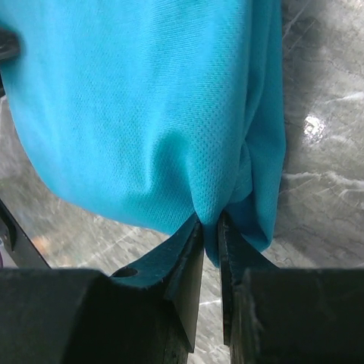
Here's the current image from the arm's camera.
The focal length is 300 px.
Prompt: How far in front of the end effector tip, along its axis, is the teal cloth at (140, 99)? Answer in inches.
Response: around 1.6 inches

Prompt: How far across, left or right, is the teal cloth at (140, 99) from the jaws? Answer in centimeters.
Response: left 3.4 centimeters

